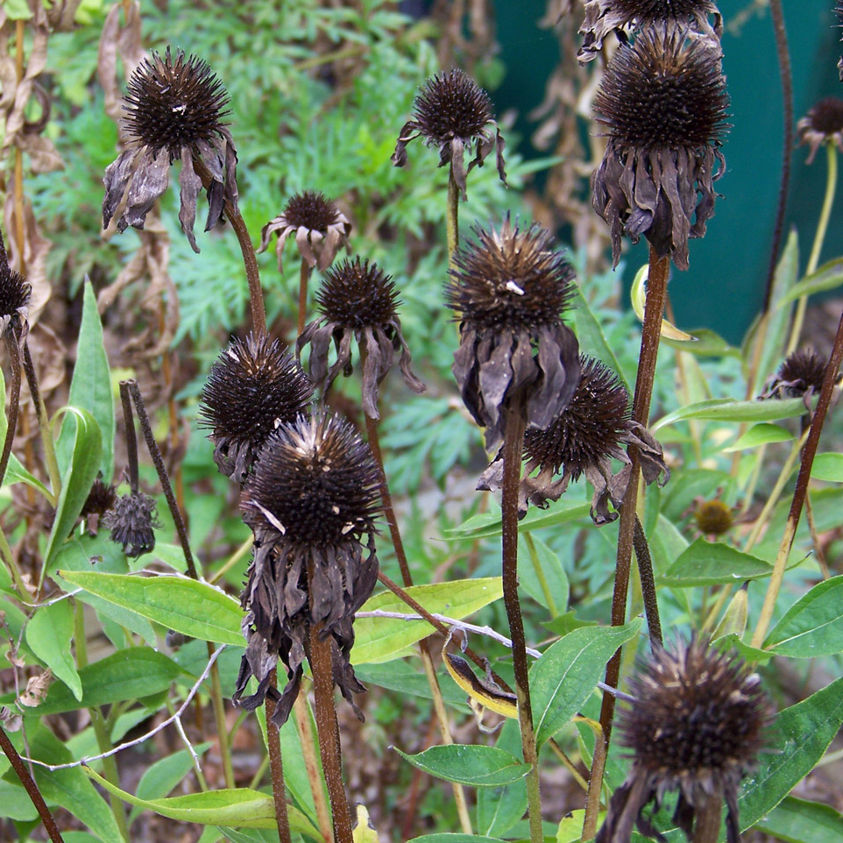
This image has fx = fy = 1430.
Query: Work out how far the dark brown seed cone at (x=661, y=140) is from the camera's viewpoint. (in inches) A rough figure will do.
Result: 15
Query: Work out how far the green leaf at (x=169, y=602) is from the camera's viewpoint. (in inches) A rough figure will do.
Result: 16
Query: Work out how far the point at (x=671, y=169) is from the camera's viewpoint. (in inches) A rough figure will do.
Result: 15
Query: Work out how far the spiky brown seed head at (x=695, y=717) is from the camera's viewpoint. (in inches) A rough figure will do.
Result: 12
